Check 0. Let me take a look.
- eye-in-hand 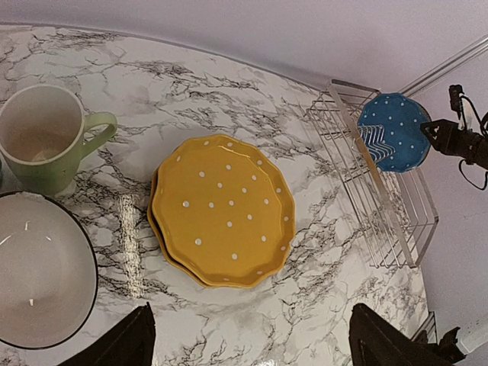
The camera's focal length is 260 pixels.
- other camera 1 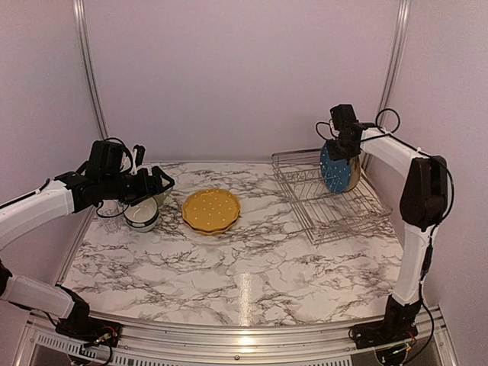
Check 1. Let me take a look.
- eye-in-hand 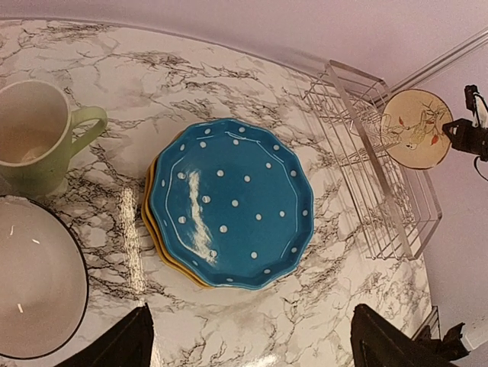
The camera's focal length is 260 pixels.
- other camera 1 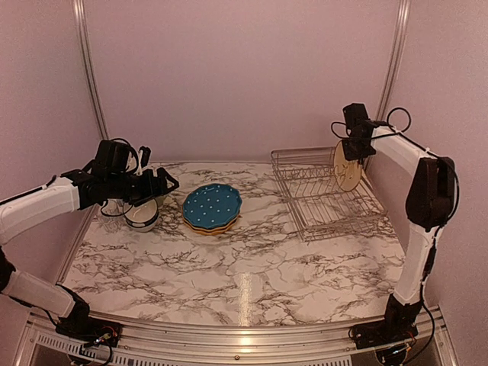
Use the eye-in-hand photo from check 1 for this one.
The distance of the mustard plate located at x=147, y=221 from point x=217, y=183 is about 9 cm.
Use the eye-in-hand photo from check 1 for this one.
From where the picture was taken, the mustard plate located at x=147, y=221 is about 25 cm away.
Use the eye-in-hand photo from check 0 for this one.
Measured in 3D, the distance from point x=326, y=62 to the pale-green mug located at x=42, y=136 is 60 cm.
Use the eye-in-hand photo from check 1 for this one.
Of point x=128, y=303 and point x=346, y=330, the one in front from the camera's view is point x=128, y=303.
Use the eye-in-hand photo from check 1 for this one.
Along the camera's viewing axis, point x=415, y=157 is 54 cm out.
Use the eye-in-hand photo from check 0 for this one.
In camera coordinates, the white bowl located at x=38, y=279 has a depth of 19 cm.
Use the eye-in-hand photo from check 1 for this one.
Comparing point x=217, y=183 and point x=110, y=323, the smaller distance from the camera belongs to point x=110, y=323.
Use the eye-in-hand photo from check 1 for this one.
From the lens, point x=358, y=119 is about 40 cm away.
